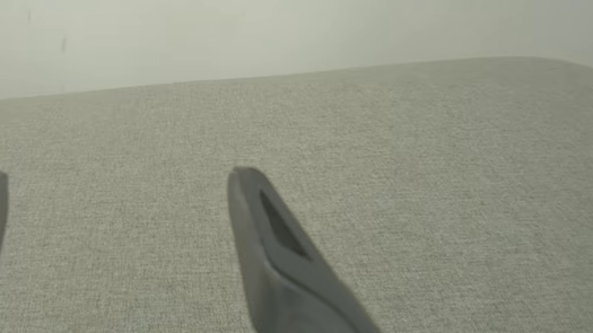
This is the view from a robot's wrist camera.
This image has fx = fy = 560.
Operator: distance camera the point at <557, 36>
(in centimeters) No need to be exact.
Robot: Along the camera's viewing axis, the point at <557, 36> is 69 centimeters out.
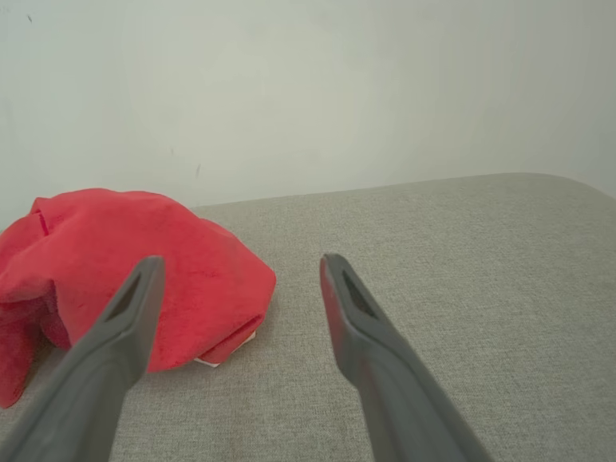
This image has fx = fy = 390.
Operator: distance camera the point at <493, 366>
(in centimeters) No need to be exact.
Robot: Along the camera's viewing axis, the point at <493, 366> is 22 centimeters out.
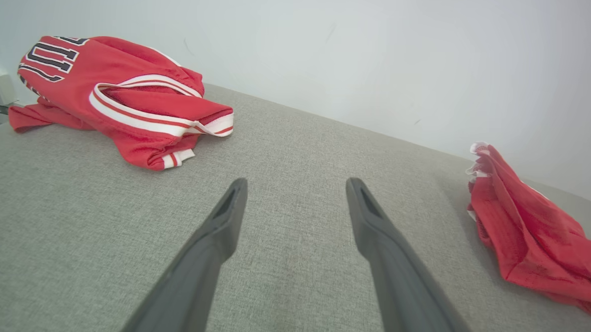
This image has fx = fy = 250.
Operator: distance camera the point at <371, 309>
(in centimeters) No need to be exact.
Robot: Along the camera's viewing axis, the point at <371, 309> is 17 centimeters out.
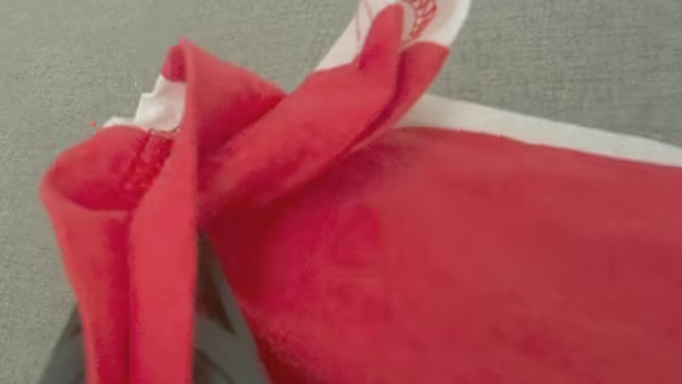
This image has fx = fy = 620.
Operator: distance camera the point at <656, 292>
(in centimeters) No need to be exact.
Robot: Along the camera's viewing axis, the point at <656, 292> is 14 centimeters out.
